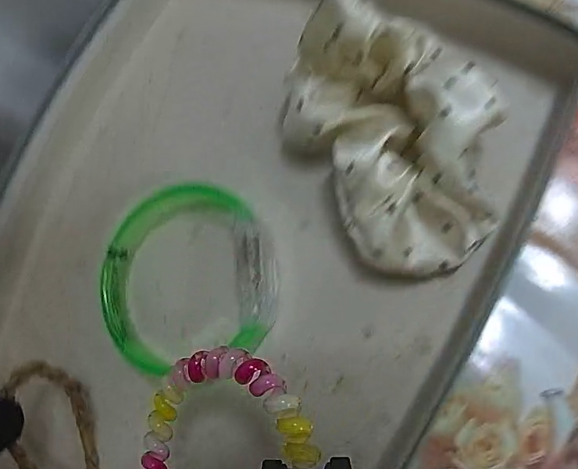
| estimated depth of the spot at pixel (347, 424) | 0.163 m |
| the spot at pixel (423, 236) distance from viewpoint | 0.160 m |
| d(the spot at pixel (228, 415), the spot at pixel (347, 424)) | 0.046 m |
| the spot at pixel (432, 10) distance to camera | 0.186 m |
| estimated depth of the spot at pixel (236, 258) | 0.188 m |
| distance camera to the spot at pixel (228, 415) | 0.173 m |
